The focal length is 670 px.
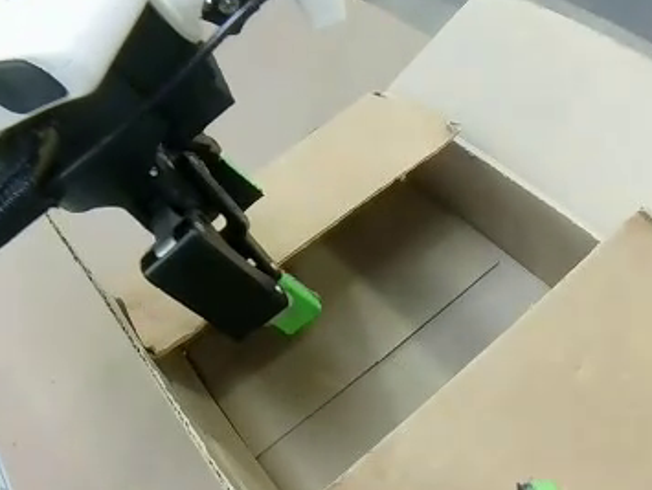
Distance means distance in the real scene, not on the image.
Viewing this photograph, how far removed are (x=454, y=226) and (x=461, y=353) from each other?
0.113 meters

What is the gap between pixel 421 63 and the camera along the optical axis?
0.492 meters

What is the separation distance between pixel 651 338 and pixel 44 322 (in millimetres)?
541

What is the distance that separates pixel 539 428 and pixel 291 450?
0.728ft

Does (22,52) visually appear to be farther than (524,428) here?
No

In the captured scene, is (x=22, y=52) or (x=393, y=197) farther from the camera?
(x=393, y=197)

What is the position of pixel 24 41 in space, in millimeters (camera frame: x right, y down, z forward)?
(-80, -57, 162)

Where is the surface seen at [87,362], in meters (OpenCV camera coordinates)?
(-0.216, 0.103, 0.566)

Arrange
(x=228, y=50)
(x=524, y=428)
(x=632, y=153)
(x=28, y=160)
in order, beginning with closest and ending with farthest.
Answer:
(x=28, y=160)
(x=524, y=428)
(x=632, y=153)
(x=228, y=50)

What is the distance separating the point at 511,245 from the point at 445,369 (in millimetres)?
107

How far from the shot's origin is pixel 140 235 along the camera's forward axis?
63.5cm

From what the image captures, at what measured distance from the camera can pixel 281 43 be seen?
749mm

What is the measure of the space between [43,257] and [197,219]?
1.613 feet

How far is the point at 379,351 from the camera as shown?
48.1cm

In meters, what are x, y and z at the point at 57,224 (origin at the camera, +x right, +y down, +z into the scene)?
(-0.291, -0.027, 0.684)

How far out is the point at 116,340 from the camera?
0.569m

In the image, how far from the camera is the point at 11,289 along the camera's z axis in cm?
65.5

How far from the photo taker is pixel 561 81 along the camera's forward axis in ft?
1.388

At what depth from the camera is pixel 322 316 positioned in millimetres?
512

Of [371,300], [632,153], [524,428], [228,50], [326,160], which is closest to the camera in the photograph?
[524,428]

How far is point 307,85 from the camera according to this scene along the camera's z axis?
0.689 metres

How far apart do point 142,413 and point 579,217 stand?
1.205 feet

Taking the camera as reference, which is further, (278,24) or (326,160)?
(278,24)
